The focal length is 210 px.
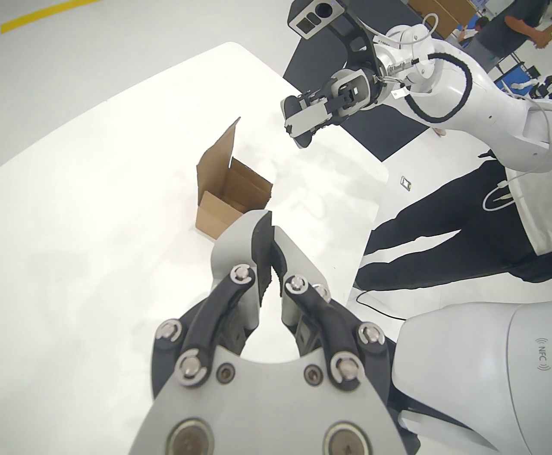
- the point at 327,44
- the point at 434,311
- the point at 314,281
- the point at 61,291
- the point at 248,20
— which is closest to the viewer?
the point at 314,281

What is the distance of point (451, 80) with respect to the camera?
274 millimetres

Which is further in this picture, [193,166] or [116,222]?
[193,166]

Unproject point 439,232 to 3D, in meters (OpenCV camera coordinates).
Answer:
(0.713, 0.007, 0.834)

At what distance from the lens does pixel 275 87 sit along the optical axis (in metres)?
0.544

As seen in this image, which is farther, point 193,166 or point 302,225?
point 302,225

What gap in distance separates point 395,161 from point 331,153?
182.3 cm

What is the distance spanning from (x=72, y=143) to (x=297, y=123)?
1.198 ft

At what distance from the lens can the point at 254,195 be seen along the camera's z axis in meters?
0.333

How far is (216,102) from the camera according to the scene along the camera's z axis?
0.452 m

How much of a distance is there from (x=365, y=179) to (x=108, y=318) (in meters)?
0.614

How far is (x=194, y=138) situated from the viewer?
40.2cm

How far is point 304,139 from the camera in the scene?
0.809ft

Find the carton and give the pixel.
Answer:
(223, 202)

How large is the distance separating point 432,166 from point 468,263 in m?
2.078

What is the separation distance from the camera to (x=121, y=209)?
313mm

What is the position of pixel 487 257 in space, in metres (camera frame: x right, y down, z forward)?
(0.713, 0.090, 0.623)

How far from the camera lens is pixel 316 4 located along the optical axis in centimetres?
19.5
